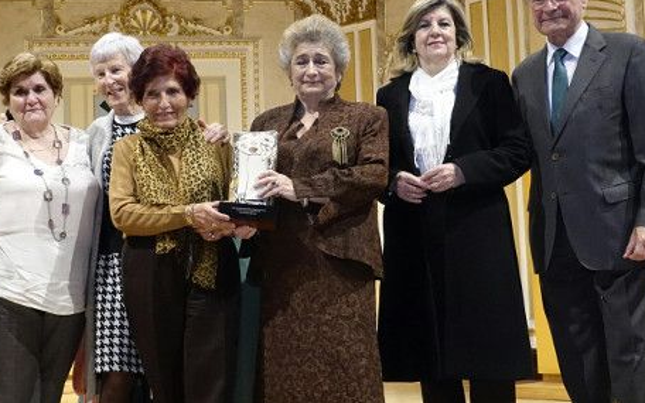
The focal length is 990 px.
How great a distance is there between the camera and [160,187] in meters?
2.84

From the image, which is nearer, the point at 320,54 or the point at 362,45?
the point at 320,54

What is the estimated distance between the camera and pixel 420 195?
2.87 m

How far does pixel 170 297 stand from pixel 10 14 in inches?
300

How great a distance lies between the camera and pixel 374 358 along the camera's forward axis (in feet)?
9.03

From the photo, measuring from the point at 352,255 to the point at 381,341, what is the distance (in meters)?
0.36

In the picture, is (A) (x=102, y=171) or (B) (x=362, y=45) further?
(B) (x=362, y=45)

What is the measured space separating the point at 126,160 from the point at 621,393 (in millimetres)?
1584

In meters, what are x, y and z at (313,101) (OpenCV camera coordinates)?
(-0.03, -0.29, 2.92)

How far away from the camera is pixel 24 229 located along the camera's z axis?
2982mm

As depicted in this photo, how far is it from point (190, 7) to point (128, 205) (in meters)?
7.46

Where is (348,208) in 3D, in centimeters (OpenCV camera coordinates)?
(7, 2, 274)

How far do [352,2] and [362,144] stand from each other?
290 inches

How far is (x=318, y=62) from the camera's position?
286 centimetres

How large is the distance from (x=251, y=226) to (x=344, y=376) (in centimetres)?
48

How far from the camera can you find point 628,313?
9.43 ft

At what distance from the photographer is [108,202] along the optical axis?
3.11 meters

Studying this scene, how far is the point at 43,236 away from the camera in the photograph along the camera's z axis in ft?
9.79

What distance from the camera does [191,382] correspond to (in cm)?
280

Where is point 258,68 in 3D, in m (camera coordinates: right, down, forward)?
(-0.64, -1.33, 9.95)
